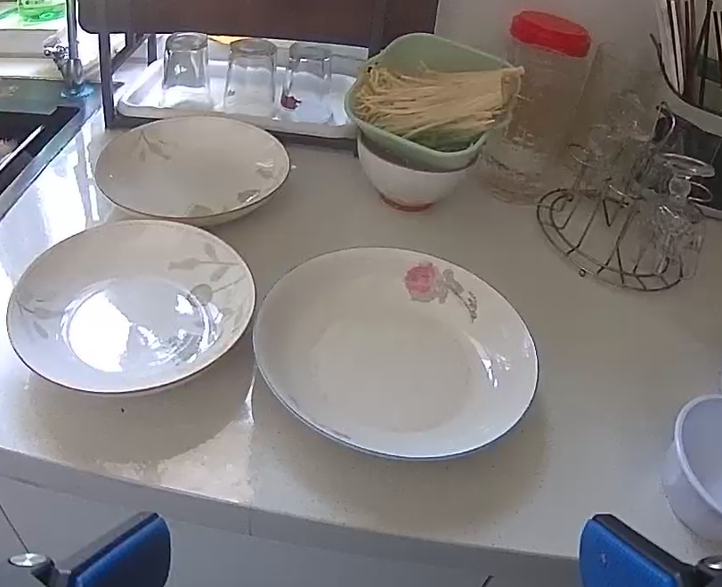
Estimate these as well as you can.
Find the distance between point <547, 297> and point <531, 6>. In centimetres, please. 37.4
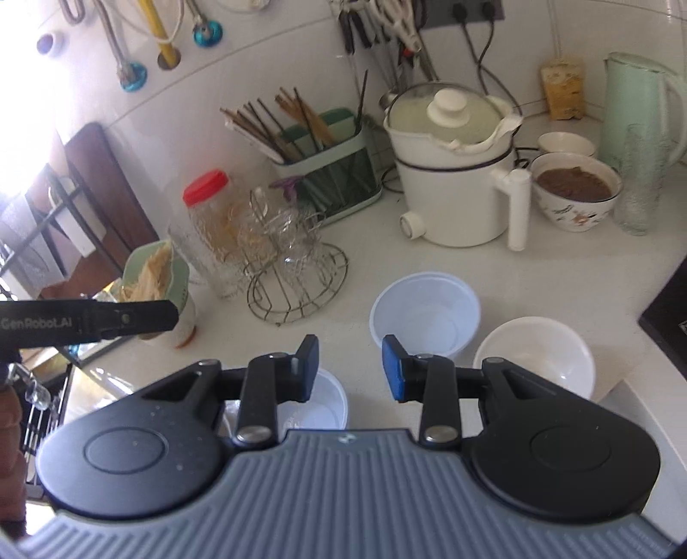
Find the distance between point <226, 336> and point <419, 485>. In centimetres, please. 45.8
